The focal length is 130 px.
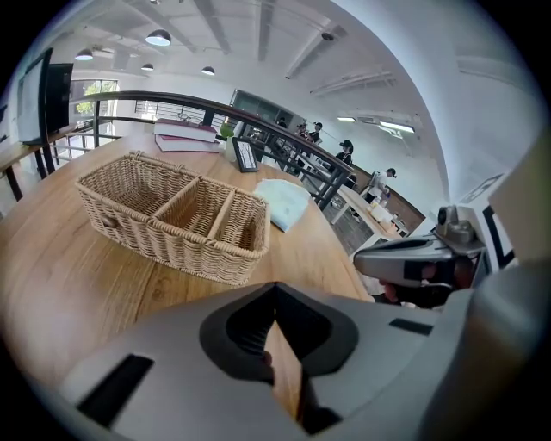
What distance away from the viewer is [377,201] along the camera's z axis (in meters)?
1.242

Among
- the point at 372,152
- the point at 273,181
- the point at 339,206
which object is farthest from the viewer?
the point at 372,152

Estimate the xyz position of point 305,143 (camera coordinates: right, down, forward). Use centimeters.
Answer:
(23.2, -59.6, 90.8)

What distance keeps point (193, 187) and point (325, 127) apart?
6.230 metres

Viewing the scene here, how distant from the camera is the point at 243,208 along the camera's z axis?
240 mm

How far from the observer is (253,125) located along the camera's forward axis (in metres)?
0.802

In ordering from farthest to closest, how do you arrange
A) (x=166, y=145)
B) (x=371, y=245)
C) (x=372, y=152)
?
1. (x=372, y=152)
2. (x=371, y=245)
3. (x=166, y=145)

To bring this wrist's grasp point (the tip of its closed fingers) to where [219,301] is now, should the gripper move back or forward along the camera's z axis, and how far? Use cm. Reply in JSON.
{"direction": "back", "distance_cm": 3.7}

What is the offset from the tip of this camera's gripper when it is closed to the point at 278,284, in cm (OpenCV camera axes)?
(-0.5, -0.1, -1.0)

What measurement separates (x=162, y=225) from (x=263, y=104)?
6.039m

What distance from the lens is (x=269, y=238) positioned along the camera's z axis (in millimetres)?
162

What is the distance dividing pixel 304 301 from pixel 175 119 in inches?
29.35

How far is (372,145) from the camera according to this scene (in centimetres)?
411.8

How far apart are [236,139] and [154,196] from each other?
40.1 centimetres

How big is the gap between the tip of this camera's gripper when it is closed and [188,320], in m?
0.080

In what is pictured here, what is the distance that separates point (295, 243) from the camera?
321 mm

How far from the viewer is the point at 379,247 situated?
0.132 metres

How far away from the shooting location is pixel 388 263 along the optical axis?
10.1cm

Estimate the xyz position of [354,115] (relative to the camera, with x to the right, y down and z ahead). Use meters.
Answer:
(3.066, -4.059, 3.770)

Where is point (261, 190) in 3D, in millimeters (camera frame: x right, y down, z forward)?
(-35, -74, 322)

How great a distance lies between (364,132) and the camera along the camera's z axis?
413.2cm

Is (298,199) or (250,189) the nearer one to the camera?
(298,199)

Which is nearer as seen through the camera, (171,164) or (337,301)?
(337,301)

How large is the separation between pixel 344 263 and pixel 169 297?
40.5 cm

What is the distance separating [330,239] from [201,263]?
38.3 centimetres

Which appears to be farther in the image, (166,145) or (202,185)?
(166,145)

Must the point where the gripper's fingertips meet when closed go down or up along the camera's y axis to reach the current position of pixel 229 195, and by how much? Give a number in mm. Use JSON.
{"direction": "up", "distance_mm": 92}
